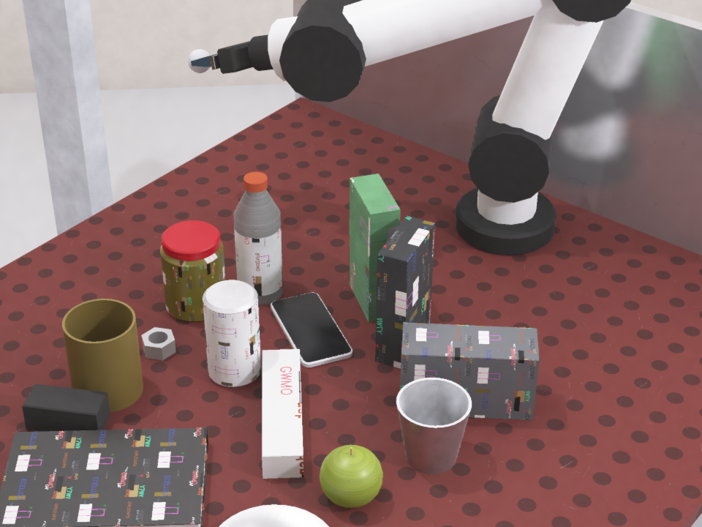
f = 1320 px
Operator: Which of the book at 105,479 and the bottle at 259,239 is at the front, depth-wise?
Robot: The book.
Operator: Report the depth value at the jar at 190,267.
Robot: 5.5 feet.
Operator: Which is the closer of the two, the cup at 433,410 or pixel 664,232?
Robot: The cup at 433,410.
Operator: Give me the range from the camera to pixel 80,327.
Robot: 5.3 feet.
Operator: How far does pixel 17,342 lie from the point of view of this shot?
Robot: 5.6 feet.
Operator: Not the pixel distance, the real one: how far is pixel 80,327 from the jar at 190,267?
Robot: 0.5 feet.
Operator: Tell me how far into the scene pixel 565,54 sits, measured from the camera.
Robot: 5.6 feet.
